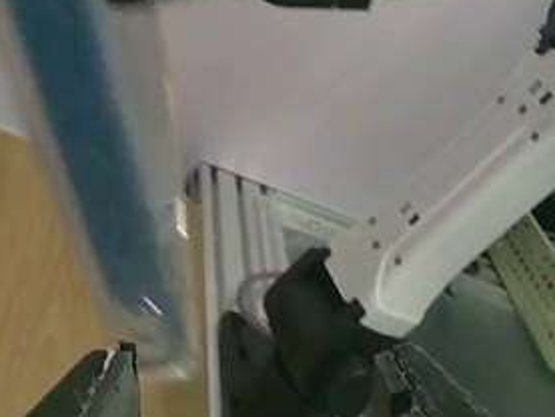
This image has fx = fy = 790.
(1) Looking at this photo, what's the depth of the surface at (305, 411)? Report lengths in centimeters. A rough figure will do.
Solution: 54
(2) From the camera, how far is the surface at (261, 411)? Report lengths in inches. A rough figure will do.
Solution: 22
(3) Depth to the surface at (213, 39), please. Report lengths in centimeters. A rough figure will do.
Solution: 74
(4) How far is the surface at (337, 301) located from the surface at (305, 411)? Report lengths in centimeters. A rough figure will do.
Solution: 9
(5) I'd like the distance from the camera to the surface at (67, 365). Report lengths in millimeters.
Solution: 549
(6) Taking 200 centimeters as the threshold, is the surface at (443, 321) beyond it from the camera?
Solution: no
